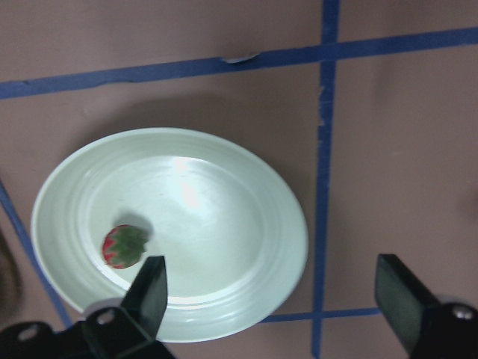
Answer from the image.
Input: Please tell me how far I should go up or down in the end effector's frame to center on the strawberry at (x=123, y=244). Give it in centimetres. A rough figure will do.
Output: Move 3 cm down.
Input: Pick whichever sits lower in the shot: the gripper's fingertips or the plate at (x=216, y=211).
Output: The gripper's fingertips are lower in the shot.
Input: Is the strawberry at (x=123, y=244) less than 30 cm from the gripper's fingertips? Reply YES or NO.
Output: YES.
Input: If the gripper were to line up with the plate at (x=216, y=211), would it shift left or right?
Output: It's left for the plate at (x=216, y=211).
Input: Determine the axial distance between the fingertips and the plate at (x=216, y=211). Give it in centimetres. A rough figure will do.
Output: Something like 10 cm.
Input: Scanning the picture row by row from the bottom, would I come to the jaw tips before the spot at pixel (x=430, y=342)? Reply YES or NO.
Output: NO.
